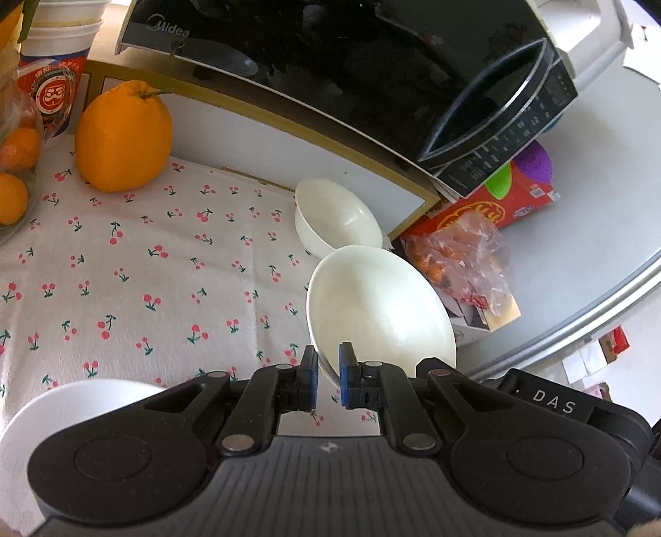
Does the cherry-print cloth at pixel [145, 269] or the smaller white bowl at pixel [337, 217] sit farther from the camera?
the smaller white bowl

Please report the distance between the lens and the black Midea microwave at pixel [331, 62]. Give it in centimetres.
approx. 21.7 cm

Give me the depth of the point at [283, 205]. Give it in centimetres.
approx. 35.0 cm

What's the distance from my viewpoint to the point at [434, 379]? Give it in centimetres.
approx. 9.0 cm

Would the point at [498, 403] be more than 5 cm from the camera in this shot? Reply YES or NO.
YES

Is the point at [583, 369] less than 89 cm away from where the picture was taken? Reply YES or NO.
NO

